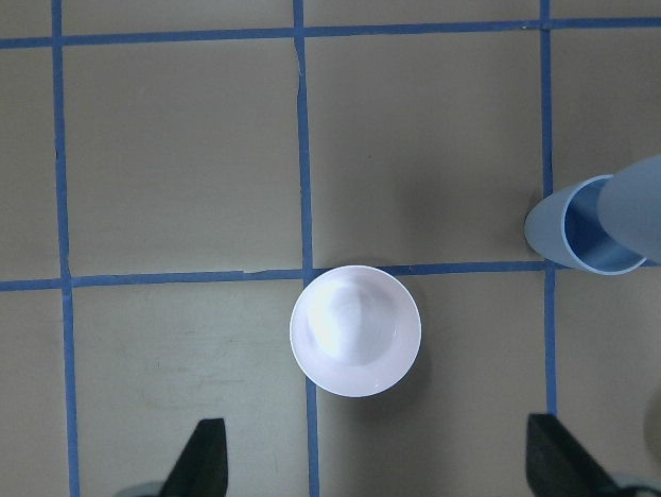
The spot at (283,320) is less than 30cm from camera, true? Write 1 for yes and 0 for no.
0

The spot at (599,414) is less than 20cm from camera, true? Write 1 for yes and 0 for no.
0

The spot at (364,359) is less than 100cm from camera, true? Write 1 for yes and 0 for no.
1

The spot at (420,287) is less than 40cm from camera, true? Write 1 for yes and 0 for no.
0

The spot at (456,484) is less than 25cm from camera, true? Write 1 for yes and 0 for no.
0

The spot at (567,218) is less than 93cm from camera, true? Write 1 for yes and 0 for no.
1

